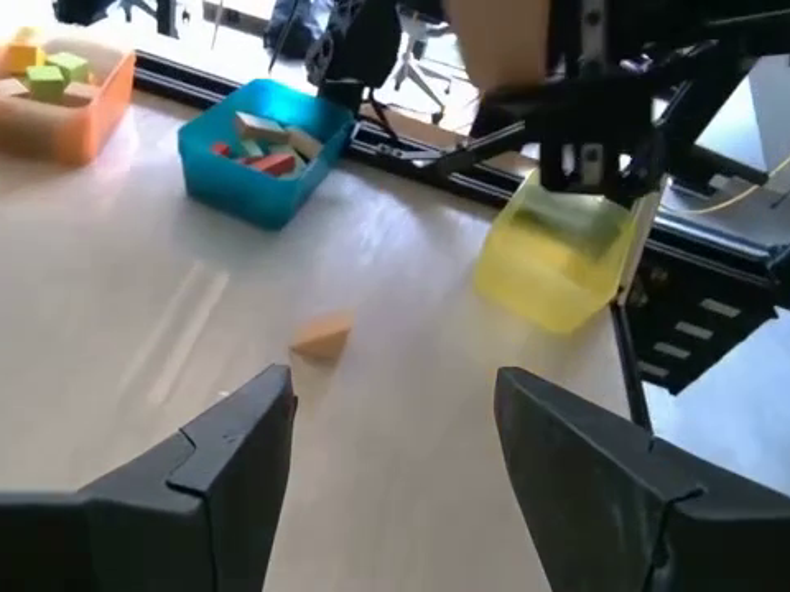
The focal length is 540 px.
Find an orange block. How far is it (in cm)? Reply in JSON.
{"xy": [321, 336], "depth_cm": 43.1}
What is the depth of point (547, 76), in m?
0.259
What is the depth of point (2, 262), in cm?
43.3
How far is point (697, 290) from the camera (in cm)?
65.8
